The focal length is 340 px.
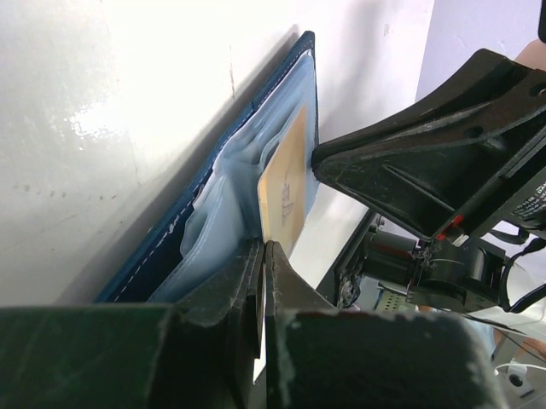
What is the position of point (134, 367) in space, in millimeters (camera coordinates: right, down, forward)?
(-13, 15, 31)

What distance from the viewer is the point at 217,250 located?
0.367 ft

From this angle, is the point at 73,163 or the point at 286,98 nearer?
the point at 73,163

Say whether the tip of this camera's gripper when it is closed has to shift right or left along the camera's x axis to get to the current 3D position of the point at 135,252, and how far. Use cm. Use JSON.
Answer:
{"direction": "left", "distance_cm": 3.7}

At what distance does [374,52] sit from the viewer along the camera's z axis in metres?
0.28

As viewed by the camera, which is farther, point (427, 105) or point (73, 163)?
point (427, 105)

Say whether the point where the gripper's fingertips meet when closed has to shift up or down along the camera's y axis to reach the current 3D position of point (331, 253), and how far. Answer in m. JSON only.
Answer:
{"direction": "down", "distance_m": 0.032}

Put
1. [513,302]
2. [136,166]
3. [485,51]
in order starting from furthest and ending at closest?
[513,302] → [485,51] → [136,166]

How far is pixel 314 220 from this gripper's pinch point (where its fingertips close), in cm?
10.9

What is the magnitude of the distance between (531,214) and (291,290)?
0.17 meters

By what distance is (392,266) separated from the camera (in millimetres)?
391

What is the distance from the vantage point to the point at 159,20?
0.300 ft

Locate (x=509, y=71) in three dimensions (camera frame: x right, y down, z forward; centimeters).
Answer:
(12.7, -7.1, 17.9)

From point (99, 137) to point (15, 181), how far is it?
0.071ft

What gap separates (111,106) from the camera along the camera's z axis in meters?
0.09

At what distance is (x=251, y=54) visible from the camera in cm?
13.2

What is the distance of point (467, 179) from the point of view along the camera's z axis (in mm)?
179

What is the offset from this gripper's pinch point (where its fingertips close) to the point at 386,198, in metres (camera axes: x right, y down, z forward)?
(0.068, -0.019, 0.041)

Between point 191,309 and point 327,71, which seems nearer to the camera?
point 191,309

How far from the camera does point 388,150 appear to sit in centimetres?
17.3

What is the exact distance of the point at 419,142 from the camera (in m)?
0.17

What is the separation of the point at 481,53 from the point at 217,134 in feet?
0.57

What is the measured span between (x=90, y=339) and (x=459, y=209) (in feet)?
0.62

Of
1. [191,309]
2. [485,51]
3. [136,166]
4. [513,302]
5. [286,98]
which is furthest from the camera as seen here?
[513,302]

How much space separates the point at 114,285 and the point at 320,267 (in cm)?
22.7

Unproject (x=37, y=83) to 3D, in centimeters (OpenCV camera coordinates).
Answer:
(-5.0, -2.5, 7.0)

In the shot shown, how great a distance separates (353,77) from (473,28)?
0.39m
